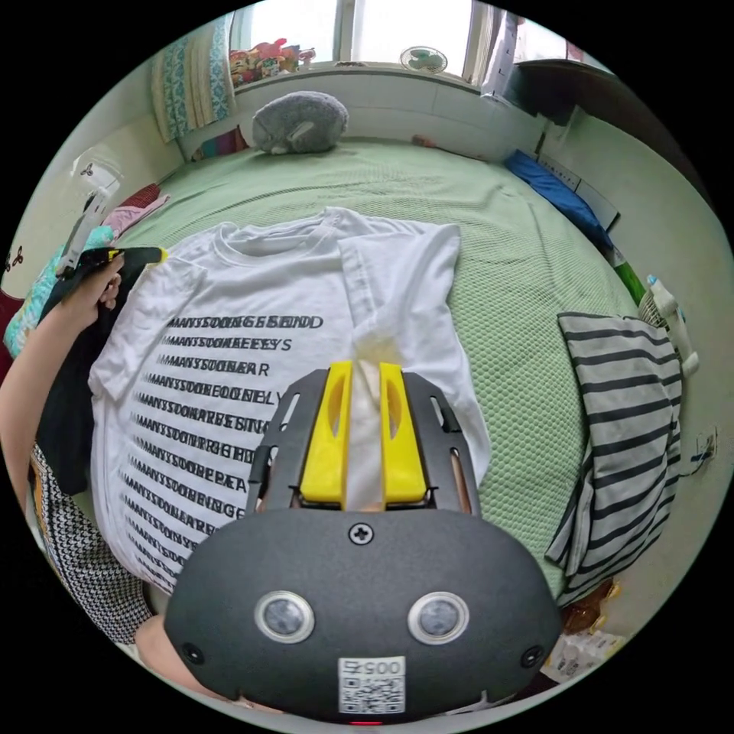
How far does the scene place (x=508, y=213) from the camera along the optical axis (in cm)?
38.8

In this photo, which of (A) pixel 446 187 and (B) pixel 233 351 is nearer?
(B) pixel 233 351

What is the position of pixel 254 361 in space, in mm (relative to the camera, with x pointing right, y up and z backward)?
(-118, 11, -200)

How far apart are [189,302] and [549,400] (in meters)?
0.471

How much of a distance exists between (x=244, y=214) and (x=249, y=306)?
11.52 inches

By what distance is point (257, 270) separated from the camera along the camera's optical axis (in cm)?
24.2

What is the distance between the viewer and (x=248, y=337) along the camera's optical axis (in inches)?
8.25

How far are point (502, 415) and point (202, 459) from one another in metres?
0.300

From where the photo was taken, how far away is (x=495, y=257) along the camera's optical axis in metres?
0.278

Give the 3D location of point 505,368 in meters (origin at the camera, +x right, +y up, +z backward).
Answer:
(0.142, 0.004, -0.199)

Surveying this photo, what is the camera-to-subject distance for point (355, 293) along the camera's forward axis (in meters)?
0.223

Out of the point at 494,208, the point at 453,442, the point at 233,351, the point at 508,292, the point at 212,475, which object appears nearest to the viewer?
the point at 453,442

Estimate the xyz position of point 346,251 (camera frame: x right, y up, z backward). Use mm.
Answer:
(-30, 155, -249)

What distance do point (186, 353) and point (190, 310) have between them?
0.070m

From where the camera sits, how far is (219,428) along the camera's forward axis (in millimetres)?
174

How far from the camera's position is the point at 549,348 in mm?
212

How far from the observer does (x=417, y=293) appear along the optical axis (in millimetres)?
208

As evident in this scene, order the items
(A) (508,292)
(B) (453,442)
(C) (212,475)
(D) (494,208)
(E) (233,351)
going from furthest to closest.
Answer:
(D) (494,208) → (A) (508,292) → (E) (233,351) → (C) (212,475) → (B) (453,442)

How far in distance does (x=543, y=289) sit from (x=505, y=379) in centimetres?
19.8

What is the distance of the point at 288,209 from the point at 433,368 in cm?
39.7

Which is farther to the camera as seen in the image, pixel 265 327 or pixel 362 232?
pixel 362 232

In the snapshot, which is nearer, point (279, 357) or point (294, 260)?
point (279, 357)

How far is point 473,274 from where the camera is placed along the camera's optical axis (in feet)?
0.830
